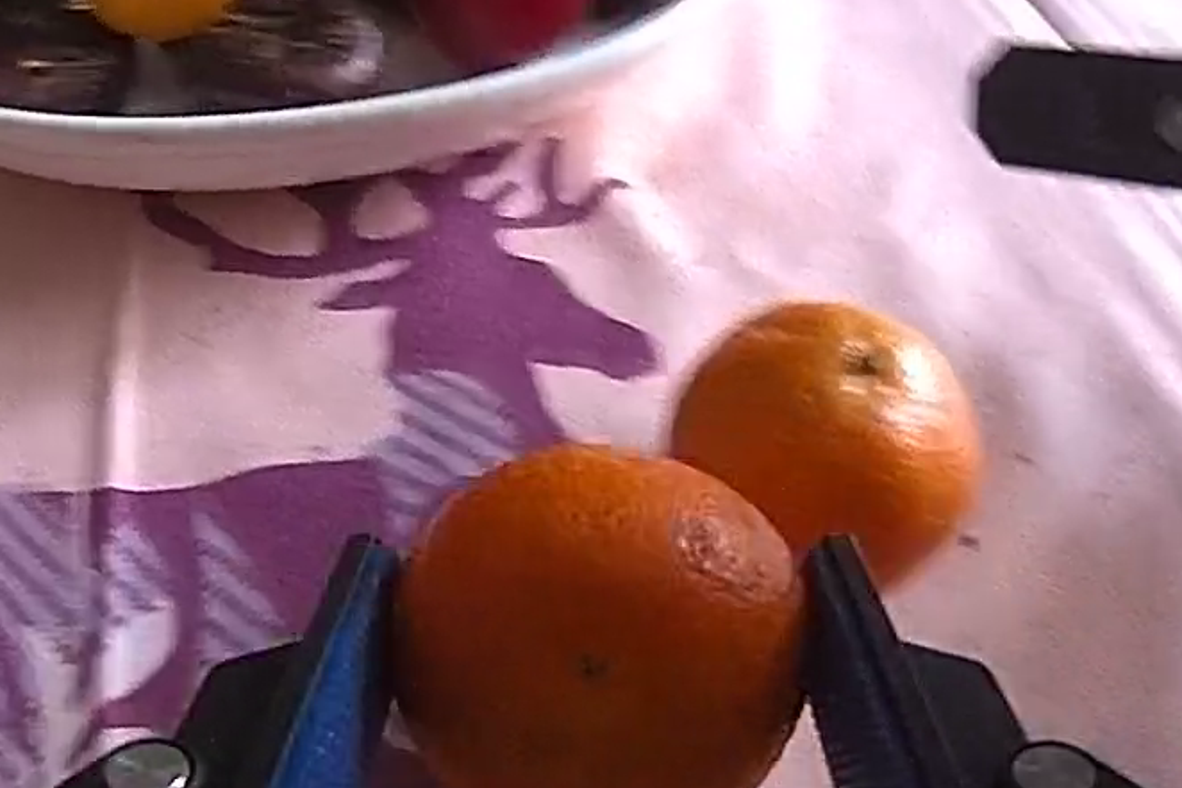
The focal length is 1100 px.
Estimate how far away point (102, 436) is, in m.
0.17
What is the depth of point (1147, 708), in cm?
15.2
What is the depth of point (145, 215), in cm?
21.2
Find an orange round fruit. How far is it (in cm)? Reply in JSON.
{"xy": [595, 613], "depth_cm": 10.1}
